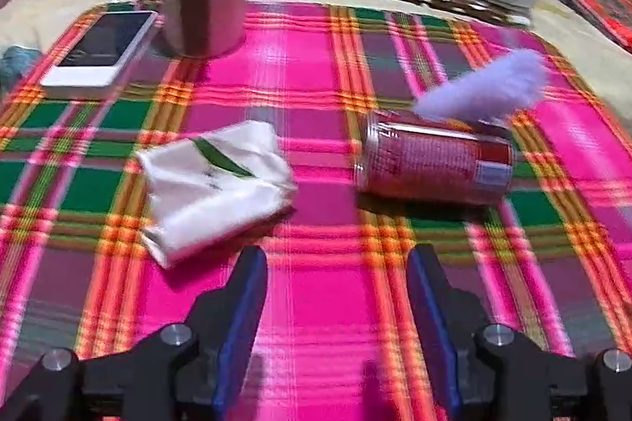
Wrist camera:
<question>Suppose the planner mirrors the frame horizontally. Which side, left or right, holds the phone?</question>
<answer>right</answer>
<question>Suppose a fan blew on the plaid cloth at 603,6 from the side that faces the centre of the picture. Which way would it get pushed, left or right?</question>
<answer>right</answer>
